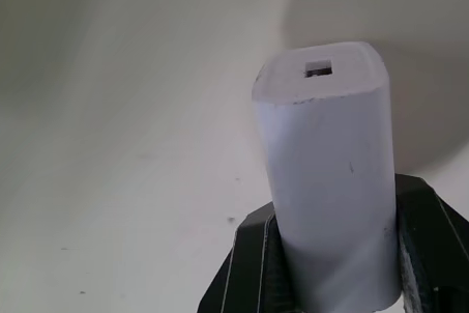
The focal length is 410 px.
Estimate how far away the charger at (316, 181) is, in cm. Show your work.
True span ≈ 2.2 cm
Edge pixels: (269, 184), (395, 177)
Span in pixels = √((395 - 269)² + (184 - 177)²) = 126 px
Distance = focal length × true span / span in pixels = 410 × 2.2 / 126 = 7.2 cm
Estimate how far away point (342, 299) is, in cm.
7.8
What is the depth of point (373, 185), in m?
0.070
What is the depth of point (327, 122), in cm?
6.6
